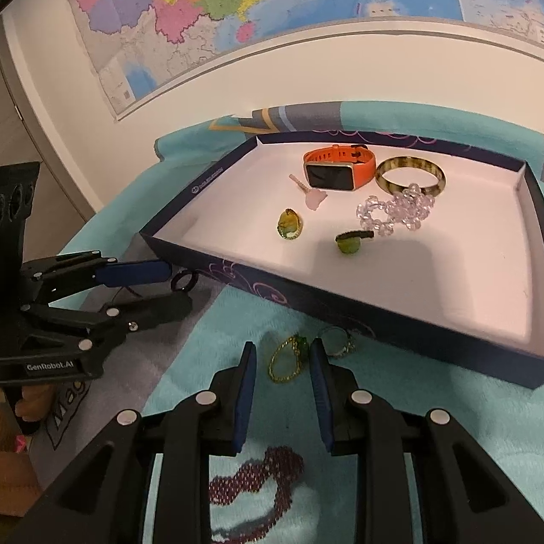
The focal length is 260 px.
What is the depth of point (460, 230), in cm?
14.7
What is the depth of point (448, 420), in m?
0.060
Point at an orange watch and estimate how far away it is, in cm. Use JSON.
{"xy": [335, 167], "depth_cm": 19.2}
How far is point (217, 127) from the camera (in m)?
0.379
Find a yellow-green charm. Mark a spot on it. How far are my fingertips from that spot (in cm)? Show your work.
Where the fingertips would meet: pixel (283, 357), depth: about 12.9 cm
Yellow-green charm: pixel (290, 225), depth: about 18.4 cm
Forward = object depth - fingertip depth = 18.4 - 12.9 = 5.5 cm
Right of the fingertips: about 0.6 cm
Down from the fingertips: about -7.9 cm
Straight-line distance = sqrt(forward^2 + right^2 + down^2) = sqrt(5.5^2 + 0.6^2 + (-7.9)^2) = 9.6 cm
